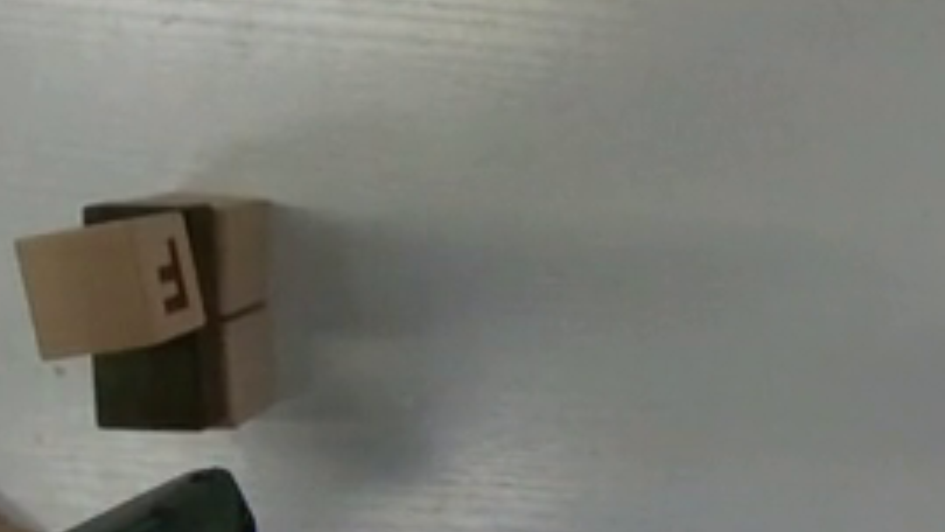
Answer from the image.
**Question:** To move the tan block at (x=110, y=285) farther from the middle of the picture, which way would it have to go, left or right?
A. left
B. right
**Answer:** A

**Question:** If you faced the camera, which of your ears, right or left, would be nearer to the tan block at (x=110, y=285)?
A. right
B. left
**Answer:** A

